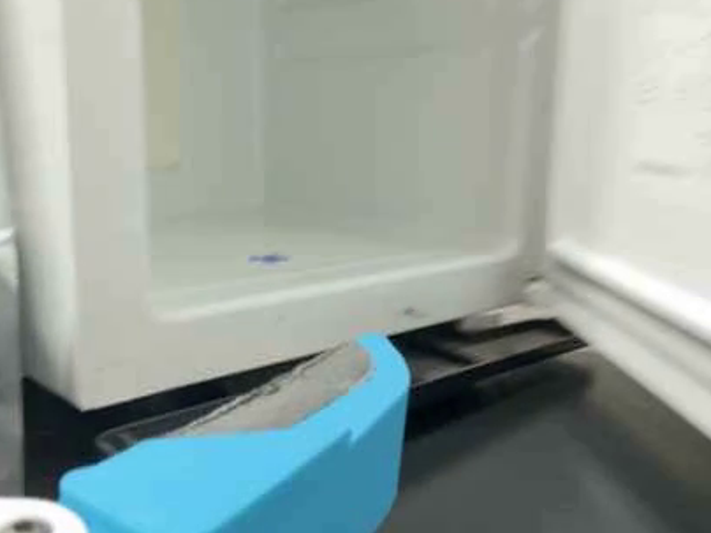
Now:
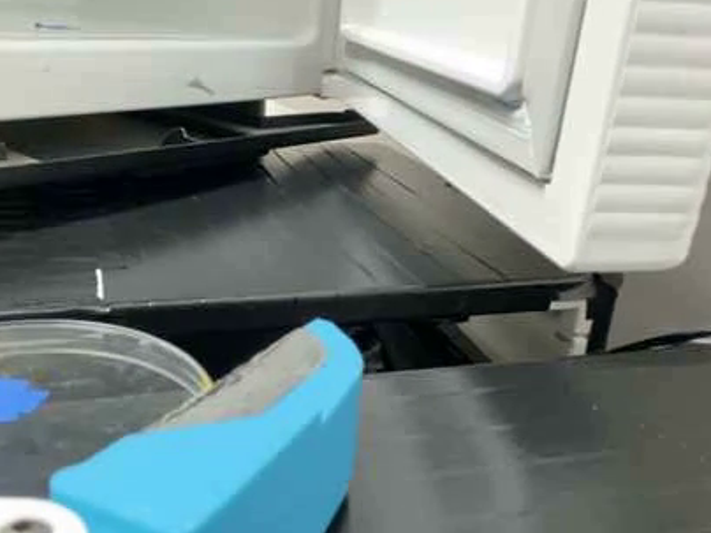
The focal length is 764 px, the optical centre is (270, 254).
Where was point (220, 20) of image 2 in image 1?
[412, 228]
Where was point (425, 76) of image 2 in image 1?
[695, 334]
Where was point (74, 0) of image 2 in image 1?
[259, 204]
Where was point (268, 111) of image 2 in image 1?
[478, 324]
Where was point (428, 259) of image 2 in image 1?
out of view
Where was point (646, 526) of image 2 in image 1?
out of view
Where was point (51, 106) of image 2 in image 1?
[281, 352]
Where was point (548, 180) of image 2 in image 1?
out of view
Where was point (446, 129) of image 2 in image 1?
out of view
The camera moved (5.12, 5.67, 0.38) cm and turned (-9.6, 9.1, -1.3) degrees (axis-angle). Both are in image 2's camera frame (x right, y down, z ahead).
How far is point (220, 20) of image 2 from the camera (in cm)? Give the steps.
Match in image 1: (412, 228)
Lens distortion: small
Corrected for the turn = (412, 228) rotated by (9.6, -9.1, 1.3) degrees = (292, 101)
Disparity in y = 101 - 20 = 81 px
Pixels from centre = 101 - 254 = -153 px
Depth = (focal length · move down - pixels from centre · move ahead) / disparity = (764 · 5.67 - (-153) · 0.38) / 81 = (4331.88 - (-58.14)) / 81 = 4390.02 / 81 = 54.2 cm
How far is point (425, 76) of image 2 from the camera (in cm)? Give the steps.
Match in image 1: (695, 334)
Lens distortion: small
Corrected for the turn = (695, 334) rotated by (9.6, -9.1, 1.3) degrees = (546, 212)
Disparity in y = 212 - 76 = 136 px
Pixels from centre = 212 - 254 = -42 px
Depth = (focal length · move down - pixels from centre · move ahead) / disparity = (764 · 5.67 - (-42) · 0.38) / 136 = (4331.88 - (-15.96)) / 136 = 4347.84 / 136 = 32.0 cm
